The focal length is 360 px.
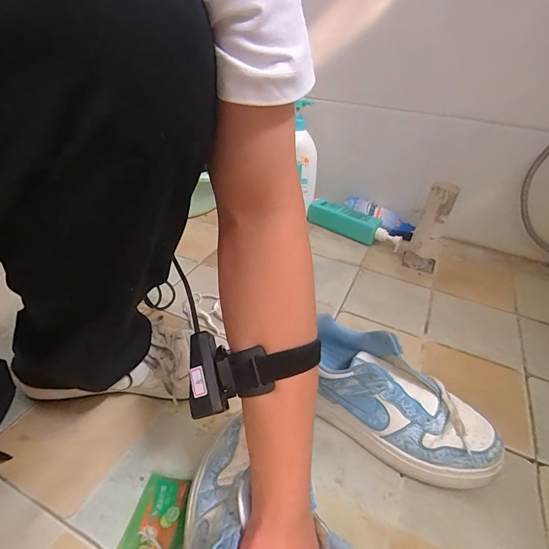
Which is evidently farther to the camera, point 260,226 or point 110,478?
point 110,478

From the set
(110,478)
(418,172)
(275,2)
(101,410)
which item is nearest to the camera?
(275,2)

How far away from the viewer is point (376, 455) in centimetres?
43.7

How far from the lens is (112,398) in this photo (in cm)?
47.7

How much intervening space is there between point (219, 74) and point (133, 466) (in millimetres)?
414

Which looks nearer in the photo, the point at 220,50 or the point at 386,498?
the point at 220,50

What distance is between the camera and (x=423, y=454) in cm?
40.5

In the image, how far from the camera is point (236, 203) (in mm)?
274

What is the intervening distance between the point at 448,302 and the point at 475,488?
14.91 inches

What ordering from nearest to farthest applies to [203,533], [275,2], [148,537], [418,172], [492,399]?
[275,2] < [203,533] < [148,537] < [492,399] < [418,172]

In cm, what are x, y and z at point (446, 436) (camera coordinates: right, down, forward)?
(19.5, 18.4, 40.6)

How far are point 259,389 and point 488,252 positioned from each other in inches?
33.19

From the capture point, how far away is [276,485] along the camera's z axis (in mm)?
264

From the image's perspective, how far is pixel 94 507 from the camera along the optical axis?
37.7cm

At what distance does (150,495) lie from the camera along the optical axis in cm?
38.4

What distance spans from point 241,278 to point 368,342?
267 mm

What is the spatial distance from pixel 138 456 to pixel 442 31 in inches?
40.74

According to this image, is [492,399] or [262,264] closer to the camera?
[262,264]

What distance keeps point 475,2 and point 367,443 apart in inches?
36.53

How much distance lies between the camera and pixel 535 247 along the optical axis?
3.046 ft

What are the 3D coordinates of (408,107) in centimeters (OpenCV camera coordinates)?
(31.9, -39.8, 85.1)

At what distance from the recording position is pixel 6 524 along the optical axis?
358mm

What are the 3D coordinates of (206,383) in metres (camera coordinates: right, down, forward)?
(-0.057, 0.091, 0.298)
